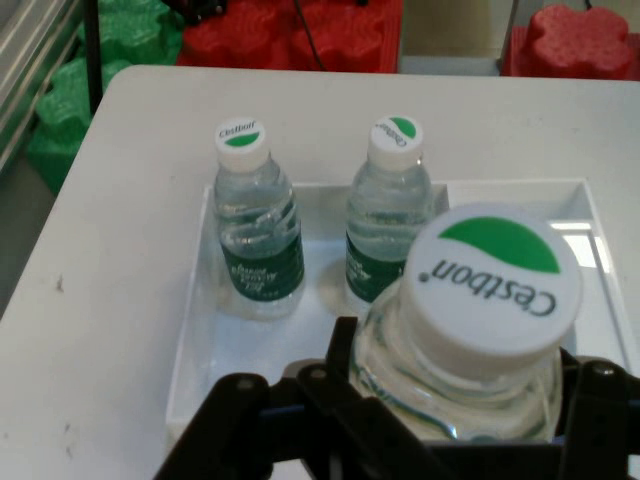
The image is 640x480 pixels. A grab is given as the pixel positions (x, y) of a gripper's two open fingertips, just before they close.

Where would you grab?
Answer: [[184, 182], [309, 166]]

